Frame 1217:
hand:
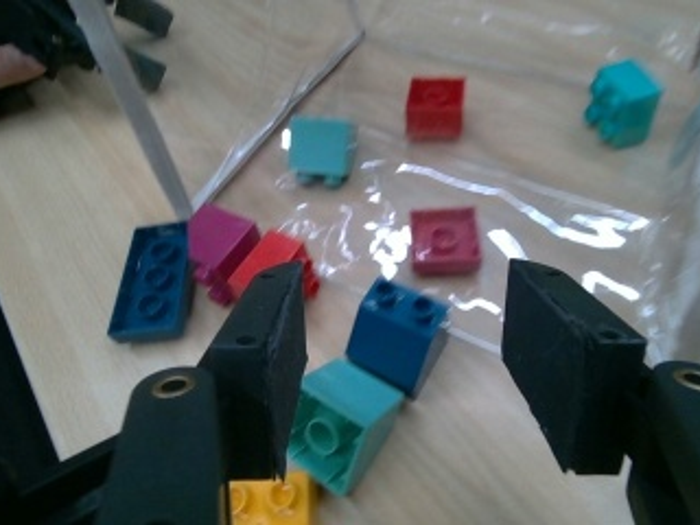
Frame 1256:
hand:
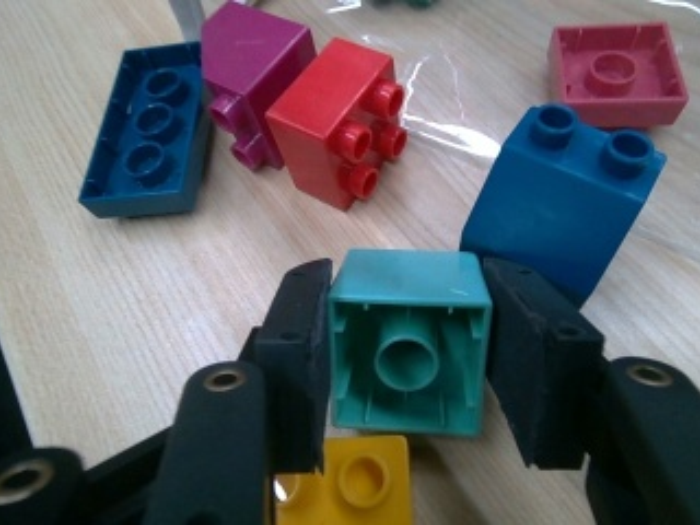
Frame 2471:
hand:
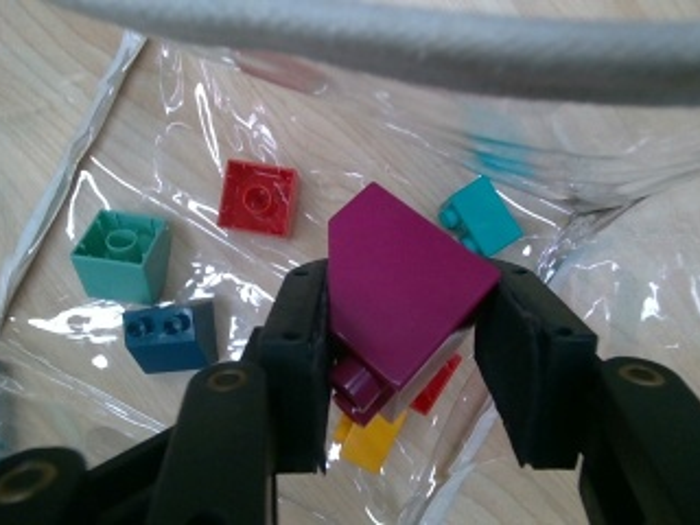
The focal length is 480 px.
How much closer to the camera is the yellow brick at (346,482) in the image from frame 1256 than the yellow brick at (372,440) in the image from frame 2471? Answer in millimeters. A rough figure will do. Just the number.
119
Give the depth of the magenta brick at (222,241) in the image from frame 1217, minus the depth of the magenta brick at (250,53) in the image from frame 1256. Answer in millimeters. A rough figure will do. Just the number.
82
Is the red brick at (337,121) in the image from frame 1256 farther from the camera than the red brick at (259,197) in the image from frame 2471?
No.
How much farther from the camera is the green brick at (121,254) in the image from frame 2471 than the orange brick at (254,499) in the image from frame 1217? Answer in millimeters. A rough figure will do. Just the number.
58
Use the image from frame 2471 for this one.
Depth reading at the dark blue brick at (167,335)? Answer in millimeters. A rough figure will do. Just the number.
208
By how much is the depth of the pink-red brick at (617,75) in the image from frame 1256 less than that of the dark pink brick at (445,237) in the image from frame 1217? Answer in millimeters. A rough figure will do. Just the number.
87
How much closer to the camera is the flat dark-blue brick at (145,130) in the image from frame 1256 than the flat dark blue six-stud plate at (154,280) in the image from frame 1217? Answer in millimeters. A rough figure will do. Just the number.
79
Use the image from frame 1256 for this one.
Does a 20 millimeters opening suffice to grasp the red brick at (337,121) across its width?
No.
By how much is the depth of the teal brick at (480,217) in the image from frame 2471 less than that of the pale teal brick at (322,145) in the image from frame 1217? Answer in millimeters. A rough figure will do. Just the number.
47
